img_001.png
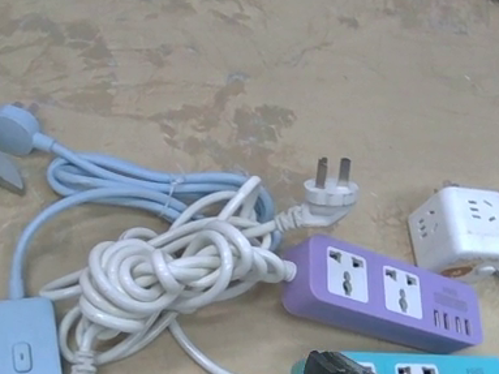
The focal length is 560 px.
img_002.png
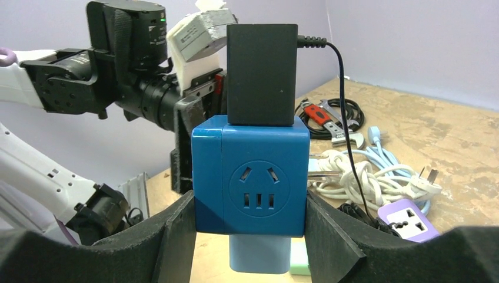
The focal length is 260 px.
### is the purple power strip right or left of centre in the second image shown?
Right

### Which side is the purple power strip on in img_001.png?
Right

